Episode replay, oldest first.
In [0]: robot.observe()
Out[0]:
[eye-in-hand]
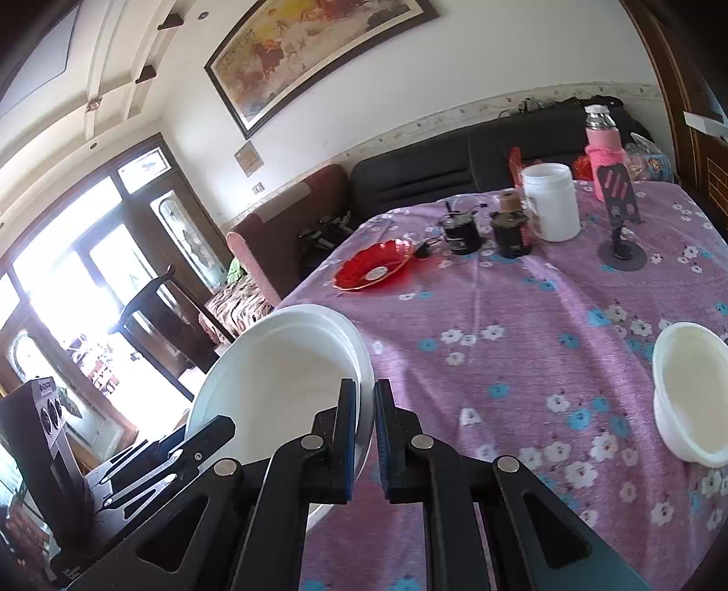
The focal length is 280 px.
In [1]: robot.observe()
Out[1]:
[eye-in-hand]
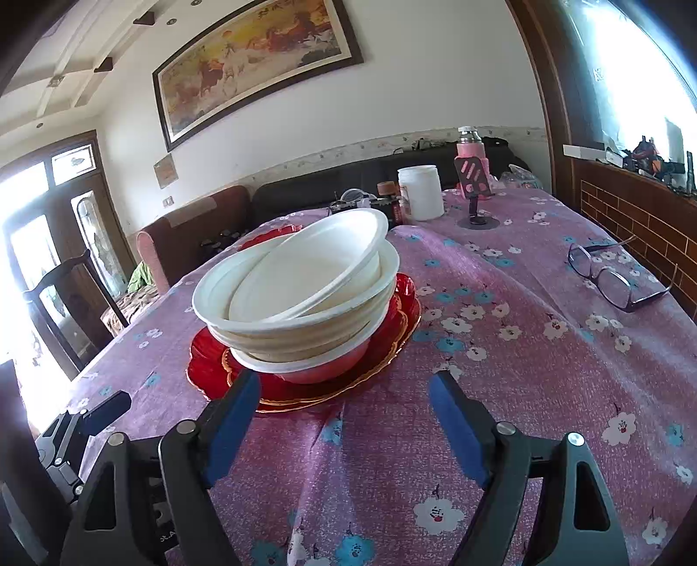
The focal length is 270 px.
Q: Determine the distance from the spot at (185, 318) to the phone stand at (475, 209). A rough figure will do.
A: The distance is about 55cm.
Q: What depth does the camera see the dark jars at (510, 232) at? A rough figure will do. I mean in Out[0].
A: The camera is 35cm from the dark jars at (510, 232).
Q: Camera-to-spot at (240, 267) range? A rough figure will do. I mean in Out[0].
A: The camera is 274cm from the spot at (240, 267).
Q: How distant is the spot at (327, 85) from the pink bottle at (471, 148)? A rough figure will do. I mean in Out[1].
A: 151cm
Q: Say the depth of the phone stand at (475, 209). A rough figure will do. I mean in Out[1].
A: 45cm from the camera.
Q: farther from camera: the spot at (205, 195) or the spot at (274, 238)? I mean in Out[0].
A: The spot at (205, 195), it's more distant.
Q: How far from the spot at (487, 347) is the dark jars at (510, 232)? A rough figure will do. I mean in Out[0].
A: They're about 18cm apart.
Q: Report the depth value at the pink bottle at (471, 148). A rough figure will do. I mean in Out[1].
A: Close to 50cm.
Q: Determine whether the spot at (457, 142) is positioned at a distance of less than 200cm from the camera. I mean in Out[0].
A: Yes.
